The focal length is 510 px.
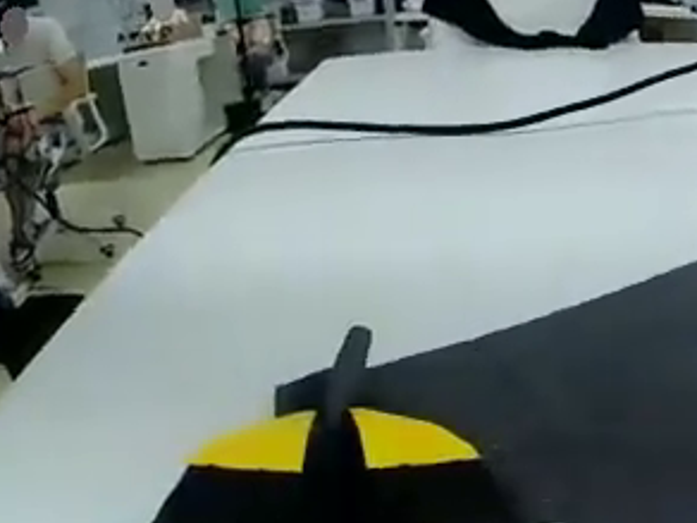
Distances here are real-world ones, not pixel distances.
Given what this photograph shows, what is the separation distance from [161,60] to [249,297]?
122.29 inches

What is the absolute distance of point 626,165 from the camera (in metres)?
0.262

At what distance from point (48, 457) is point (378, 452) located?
100 mm

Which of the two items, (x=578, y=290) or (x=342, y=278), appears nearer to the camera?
(x=578, y=290)

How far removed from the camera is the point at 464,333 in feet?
0.515

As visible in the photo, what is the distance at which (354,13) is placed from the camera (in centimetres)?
451.3

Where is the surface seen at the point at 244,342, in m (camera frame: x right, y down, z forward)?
(-0.035, 0.028, 0.166)

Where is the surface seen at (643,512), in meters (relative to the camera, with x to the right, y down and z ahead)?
(0.065, 0.059, 0.088)

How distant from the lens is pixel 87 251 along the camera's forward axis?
2056 mm

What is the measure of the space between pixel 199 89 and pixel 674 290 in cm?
351.8

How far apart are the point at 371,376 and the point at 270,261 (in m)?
0.088

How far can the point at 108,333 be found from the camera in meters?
0.176

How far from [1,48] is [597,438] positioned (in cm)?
34.2

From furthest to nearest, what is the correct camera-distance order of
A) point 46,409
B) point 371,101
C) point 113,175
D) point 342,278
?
1. point 113,175
2. point 371,101
3. point 342,278
4. point 46,409

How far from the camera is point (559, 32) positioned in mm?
826

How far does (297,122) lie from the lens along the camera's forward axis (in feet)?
1.274

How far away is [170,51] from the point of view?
2826 mm

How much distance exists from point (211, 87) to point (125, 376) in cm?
364.7

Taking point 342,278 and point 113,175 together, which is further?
point 113,175

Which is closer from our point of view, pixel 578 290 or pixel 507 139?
pixel 578 290

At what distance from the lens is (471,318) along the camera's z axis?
0.163 meters

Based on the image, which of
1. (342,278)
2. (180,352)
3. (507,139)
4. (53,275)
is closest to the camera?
(180,352)

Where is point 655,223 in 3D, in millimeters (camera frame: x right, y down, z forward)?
(140, -13, 198)
